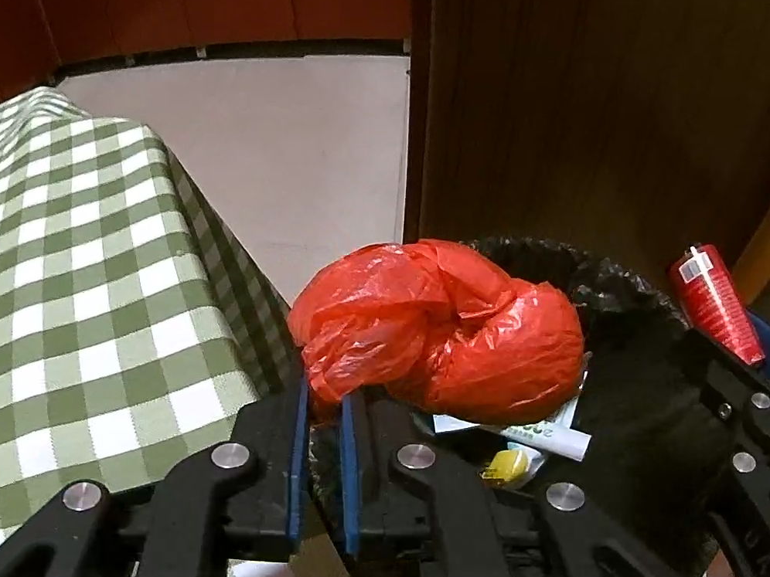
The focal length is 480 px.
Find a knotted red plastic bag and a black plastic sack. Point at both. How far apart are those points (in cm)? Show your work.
Knotted red plastic bag: at (438, 339), depth ≈ 11.4 cm
Black plastic sack: at (635, 366), depth ≈ 24.1 cm
Difference across the image ≈ 16.6 cm
Depth difference = 24.1 - 11.4 = 12.7 cm
Straight-line distance = √(difference across the image² + depth difference²) = √(16.6² + 12.7²) = 20.9 cm
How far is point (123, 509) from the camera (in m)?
0.07
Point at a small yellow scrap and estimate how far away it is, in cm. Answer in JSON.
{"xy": [507, 462], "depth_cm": 23.0}
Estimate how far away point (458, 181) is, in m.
0.57
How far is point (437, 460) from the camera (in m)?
0.08
